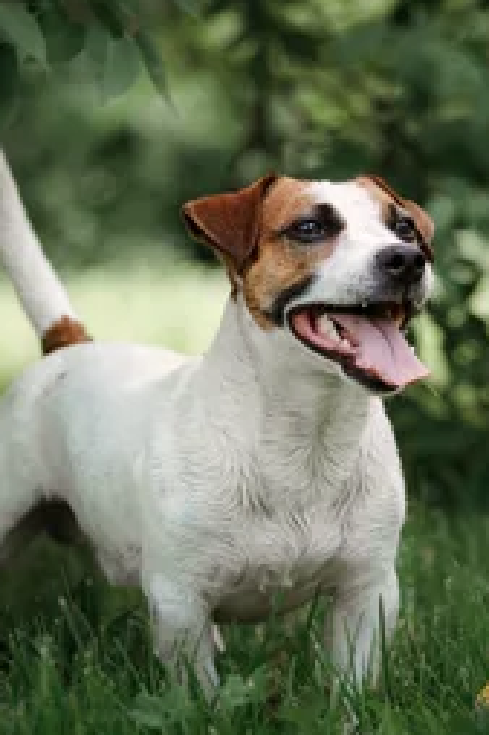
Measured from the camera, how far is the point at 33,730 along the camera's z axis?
3.18 metres

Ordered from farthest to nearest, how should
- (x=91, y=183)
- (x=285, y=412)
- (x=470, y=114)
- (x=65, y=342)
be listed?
(x=91, y=183)
(x=470, y=114)
(x=65, y=342)
(x=285, y=412)

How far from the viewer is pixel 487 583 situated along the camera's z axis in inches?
174

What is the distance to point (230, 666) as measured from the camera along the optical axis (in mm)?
3721

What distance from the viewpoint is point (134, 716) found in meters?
3.19

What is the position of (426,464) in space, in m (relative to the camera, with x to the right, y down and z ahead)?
(0.51, 0.27, 6.14)

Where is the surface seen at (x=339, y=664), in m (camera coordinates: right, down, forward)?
(0.16, 0.50, 3.71)

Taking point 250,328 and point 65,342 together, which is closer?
point 250,328

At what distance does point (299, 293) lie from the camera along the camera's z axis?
3451 mm

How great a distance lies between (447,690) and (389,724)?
0.45 metres

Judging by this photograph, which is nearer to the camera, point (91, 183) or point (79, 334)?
point (79, 334)

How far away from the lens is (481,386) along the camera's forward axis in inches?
241

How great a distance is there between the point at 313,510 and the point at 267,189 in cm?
53

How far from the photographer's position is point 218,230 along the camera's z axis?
357 centimetres

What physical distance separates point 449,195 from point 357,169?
329 mm

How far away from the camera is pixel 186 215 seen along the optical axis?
3.57 meters

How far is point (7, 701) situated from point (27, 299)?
3.81 feet

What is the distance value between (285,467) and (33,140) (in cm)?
1537

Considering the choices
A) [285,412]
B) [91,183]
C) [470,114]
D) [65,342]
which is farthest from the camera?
[91,183]

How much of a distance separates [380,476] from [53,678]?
2.24 ft

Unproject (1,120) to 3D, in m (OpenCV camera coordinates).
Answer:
(-0.44, -0.45, 3.92)

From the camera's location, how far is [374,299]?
3375mm
